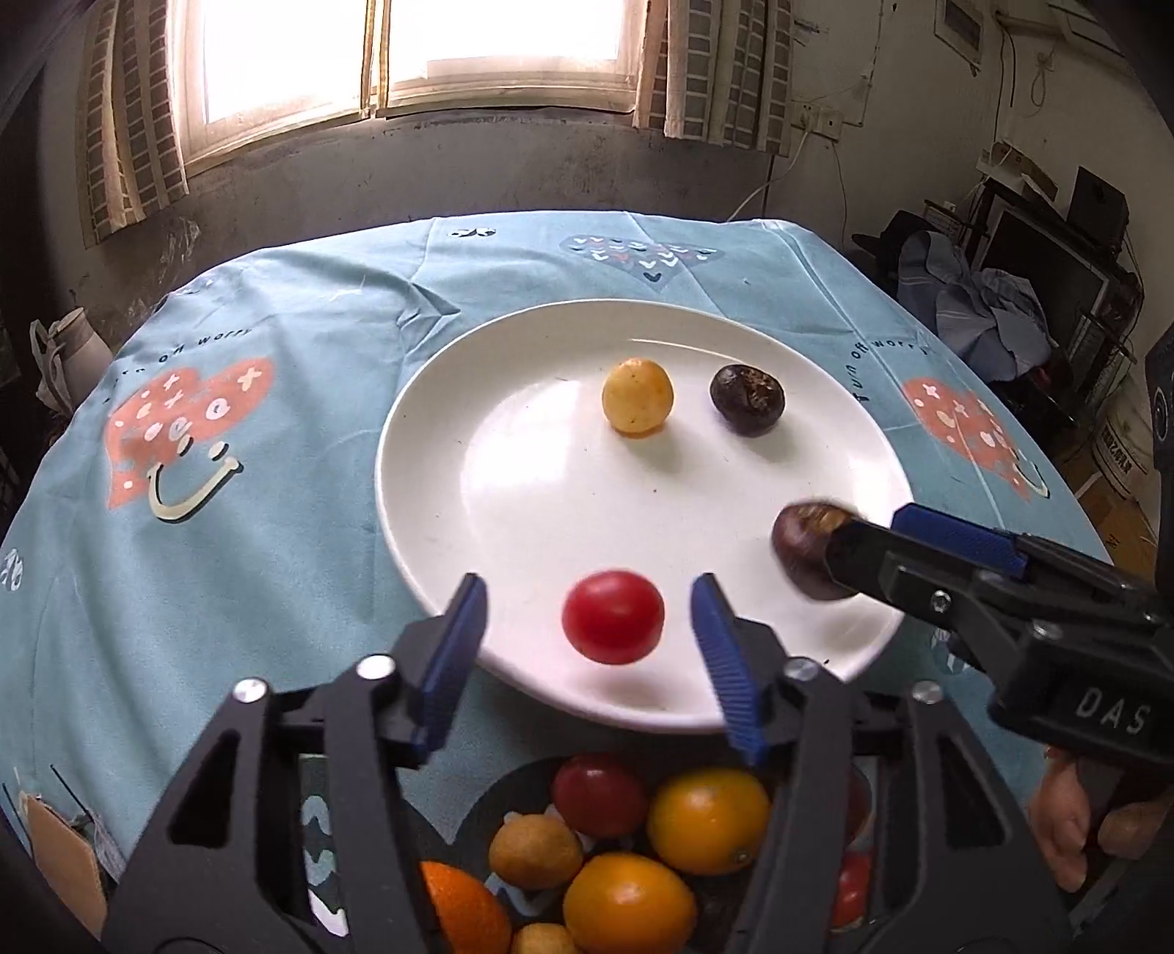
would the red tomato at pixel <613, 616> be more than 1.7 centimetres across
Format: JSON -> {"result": true}
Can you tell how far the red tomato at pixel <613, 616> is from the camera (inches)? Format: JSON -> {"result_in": 4.9}
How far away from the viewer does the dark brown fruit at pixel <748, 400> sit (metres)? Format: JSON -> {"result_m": 0.230}
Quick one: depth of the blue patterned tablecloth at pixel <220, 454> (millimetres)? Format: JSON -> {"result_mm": 191}
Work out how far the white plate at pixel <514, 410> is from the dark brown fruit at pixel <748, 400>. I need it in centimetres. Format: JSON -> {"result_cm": 12.5}
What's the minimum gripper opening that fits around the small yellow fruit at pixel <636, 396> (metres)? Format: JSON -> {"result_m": 0.036}
